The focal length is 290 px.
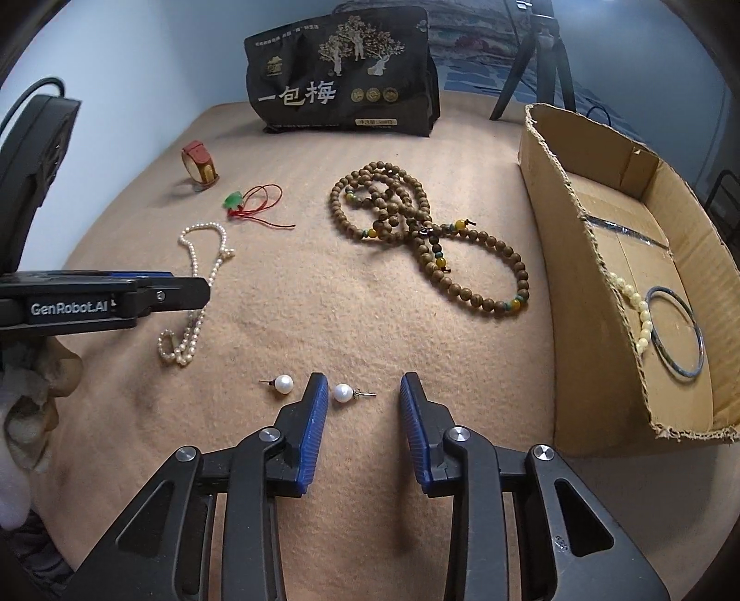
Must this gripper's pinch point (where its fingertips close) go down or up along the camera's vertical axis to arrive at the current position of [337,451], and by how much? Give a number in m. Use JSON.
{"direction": "down", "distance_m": 0.025}

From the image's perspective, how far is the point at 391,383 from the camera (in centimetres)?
12.4

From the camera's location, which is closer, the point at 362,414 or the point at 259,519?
the point at 259,519

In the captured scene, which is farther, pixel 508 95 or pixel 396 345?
pixel 508 95

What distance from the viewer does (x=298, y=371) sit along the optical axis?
0.436 feet

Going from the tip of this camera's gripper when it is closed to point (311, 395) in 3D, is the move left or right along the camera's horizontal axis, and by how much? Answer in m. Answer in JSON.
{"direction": "left", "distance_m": 0.021}

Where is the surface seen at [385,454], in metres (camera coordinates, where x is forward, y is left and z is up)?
(0.108, -0.009, -0.061)

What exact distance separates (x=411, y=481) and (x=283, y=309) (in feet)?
0.359

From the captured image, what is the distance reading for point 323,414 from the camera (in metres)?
0.108

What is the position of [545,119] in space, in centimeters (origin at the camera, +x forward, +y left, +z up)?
(17.1, -16.0, 16.5)

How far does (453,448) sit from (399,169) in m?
0.198

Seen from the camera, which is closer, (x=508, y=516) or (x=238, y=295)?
(x=508, y=516)

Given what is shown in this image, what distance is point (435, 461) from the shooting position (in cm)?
6.9

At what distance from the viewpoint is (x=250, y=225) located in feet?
0.664

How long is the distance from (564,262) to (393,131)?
24.0cm

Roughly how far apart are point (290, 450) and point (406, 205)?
0.535 ft

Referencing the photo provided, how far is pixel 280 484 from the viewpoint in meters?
0.062

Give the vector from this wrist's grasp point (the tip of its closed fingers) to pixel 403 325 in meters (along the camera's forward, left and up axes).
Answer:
(0.010, -0.018, 0.028)

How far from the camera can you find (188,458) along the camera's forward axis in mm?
60

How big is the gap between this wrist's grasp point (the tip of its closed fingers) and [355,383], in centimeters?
0.6

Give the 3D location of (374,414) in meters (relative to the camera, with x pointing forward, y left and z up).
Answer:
(0.118, -0.004, -0.046)

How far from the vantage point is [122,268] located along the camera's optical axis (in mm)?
206

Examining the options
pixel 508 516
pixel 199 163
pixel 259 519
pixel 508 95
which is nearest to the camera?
pixel 259 519

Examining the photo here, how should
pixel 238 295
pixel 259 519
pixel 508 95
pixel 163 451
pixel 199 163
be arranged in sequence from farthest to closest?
pixel 508 95, pixel 199 163, pixel 238 295, pixel 163 451, pixel 259 519

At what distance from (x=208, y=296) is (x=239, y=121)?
409 millimetres

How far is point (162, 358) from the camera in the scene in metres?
0.147

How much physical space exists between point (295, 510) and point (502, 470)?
87mm
